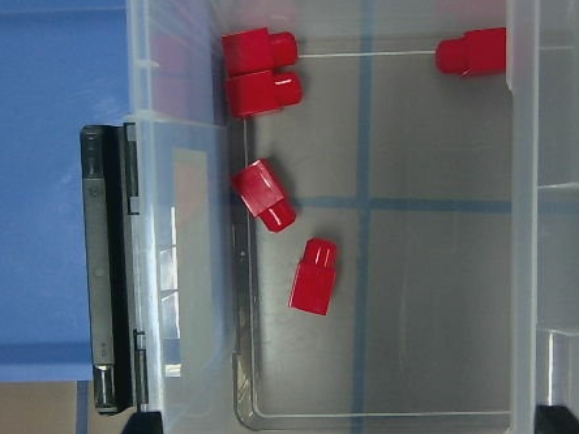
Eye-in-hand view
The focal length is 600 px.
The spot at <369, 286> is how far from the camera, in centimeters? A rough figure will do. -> 50
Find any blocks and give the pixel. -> <314, 275>
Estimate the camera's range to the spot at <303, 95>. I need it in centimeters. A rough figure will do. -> 49
